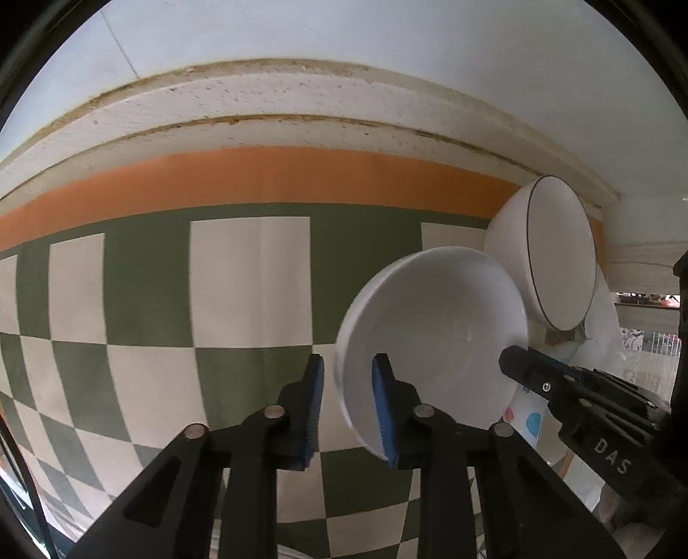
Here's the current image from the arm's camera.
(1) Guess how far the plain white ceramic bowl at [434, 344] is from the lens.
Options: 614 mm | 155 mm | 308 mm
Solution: 155 mm
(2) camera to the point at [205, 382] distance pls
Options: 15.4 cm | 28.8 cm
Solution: 15.4 cm
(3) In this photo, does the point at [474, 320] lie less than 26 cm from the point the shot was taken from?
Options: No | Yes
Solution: Yes
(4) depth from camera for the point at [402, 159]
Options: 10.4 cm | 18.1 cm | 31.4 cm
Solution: 18.1 cm
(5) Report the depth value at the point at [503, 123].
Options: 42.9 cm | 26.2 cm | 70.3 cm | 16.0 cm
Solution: 16.0 cm
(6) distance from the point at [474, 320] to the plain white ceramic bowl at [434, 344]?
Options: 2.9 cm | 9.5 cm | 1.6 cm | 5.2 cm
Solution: 2.9 cm
